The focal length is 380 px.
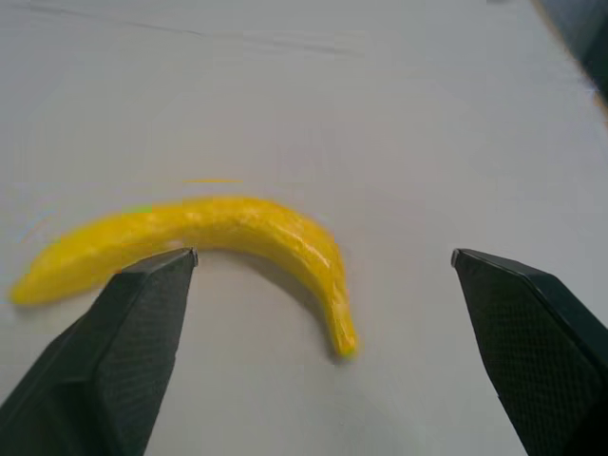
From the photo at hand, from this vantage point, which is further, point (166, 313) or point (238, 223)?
point (238, 223)

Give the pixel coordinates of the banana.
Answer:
(199, 242)

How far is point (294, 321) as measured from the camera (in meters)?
0.178

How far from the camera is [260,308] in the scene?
0.182 metres

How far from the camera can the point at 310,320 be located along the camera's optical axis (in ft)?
0.586

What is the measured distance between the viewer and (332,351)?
0.554ft

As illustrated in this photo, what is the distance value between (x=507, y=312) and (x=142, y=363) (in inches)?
2.80

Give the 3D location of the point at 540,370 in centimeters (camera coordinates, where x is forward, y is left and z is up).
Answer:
(6.5, -4.2, -2.5)

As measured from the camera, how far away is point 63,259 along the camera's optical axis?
0.161m

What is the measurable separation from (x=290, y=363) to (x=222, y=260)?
64 millimetres

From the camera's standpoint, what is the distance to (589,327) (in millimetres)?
60

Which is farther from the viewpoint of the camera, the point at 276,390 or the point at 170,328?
the point at 276,390

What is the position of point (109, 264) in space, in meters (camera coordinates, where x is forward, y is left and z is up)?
(0.170, 0.086, -0.017)

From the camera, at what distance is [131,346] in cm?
6.4

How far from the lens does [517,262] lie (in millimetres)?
80

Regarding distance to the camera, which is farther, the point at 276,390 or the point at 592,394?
the point at 276,390

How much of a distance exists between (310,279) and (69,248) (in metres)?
0.108

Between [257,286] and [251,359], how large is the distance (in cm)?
3.8
